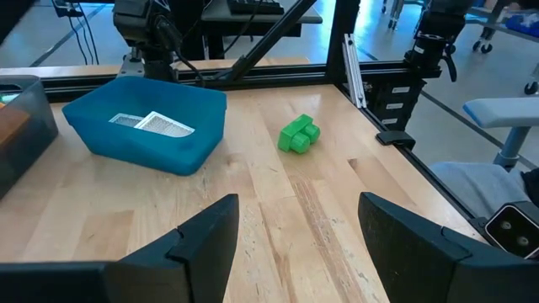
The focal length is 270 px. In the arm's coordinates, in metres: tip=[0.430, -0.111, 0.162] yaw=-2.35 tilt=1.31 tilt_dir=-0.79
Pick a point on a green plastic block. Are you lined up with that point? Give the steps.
Green plastic block: pixel (300, 134)
Spot straight below the gripper: below the picture
Gap right in the picture ≈ 0.036 m
Gap up in the picture ≈ 0.260 m
Picture right, in the arm's axes = (cos(yaw), sin(yaw)) = (cos(-2.35), sin(-2.35)) = (-0.703, -0.711)
Picture up, in the arm's axes = (-sin(yaw), cos(yaw)) = (0.711, -0.703)
Move = gap right × picture right + gap up × picture up = 0.036 × (-0.703, -0.711) + 0.260 × (0.711, -0.703) = (0.160, -0.208) m
Target = tip + move = (0.430, -0.111) + (0.160, -0.208) = (0.590, -0.319) m
Distance to move = √(0.160² + (-0.208)²) = 0.262 m
Lined up (within 0.02 m)? 0.262 ≥ 0.02, so no
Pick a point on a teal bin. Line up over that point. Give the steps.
Teal bin: pixel (136, 96)
Spot straight below the gripper: below the picture
Gap right in the picture ≈ -0.225 m
Gap up in the picture ≈ 0.333 m
Picture right, in the arm's axes = (cos(yaw), sin(yaw)) = (cos(-2.35), sin(-2.35)) = (-0.703, -0.711)
Picture up, in the arm's axes = (-sin(yaw), cos(yaw)) = (0.711, -0.703)
Move = gap right × picture right + gap up × picture up = -0.225 × (-0.703, -0.711) + 0.333 × (0.711, -0.703) = (0.395, -0.074) m
Target = tip + move = (0.430, -0.111) + (0.395, -0.074) = (0.825, -0.185) m
Distance to move = √(0.395² + (-0.074)²) = 0.402 m
Lined up before the move (within 0.02 m)? 0.402 ≥ 0.02, so no
